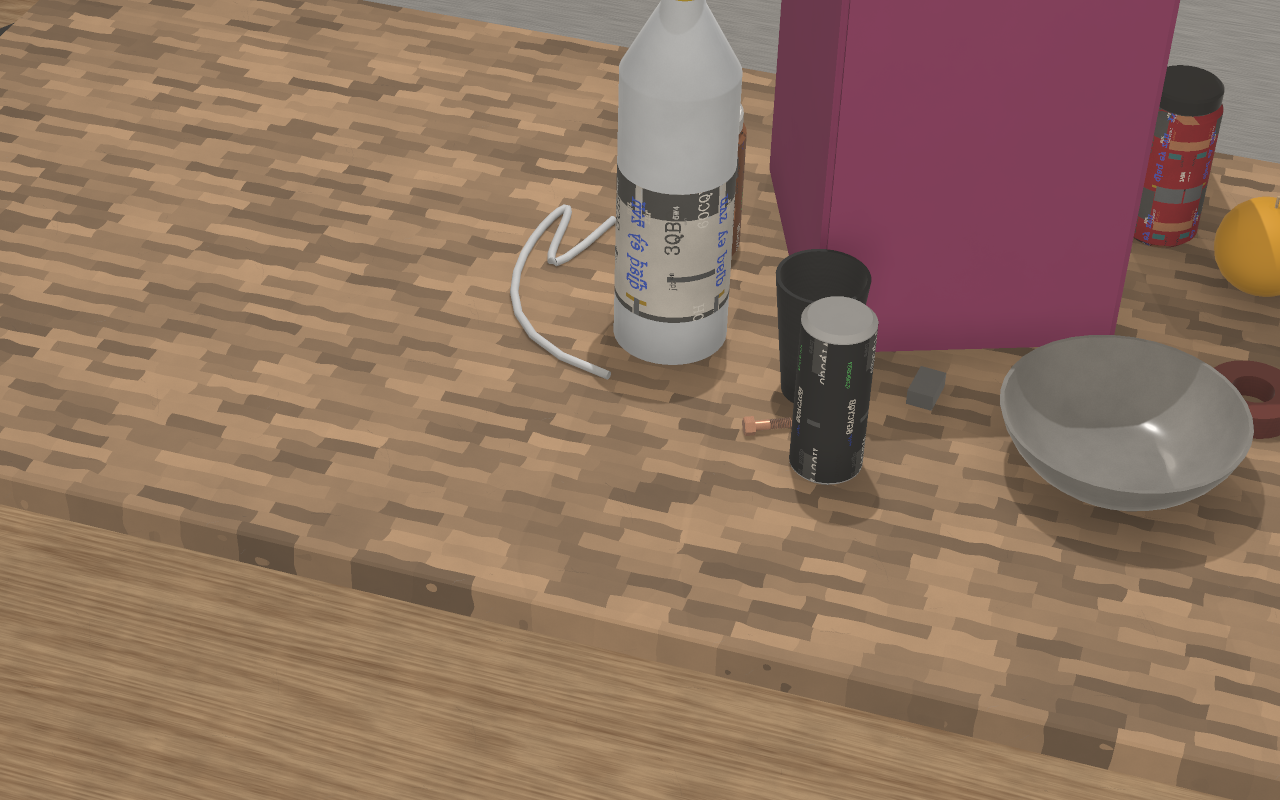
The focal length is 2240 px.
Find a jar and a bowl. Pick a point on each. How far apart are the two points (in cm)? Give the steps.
Jar: pixel (1180, 157), depth ~ 177.9 cm
Bowl: pixel (1125, 421), depth ~ 165.4 cm
Difference in the image plane ~ 22.1 cm
Depth difference = 177.9 - 165.4 = 12.5 cm
Total distance = sqrt(difference in the image plane**2 + depth difference**2) = sqrt(22.1**2 + 12.5**2) = 25.4 cm
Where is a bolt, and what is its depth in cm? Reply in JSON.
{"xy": [763, 424], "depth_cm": 163.6}
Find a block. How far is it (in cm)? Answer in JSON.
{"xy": [926, 388], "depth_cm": 166.7}
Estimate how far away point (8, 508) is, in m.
2.913
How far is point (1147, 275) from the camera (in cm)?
181.0
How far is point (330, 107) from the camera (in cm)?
197.9
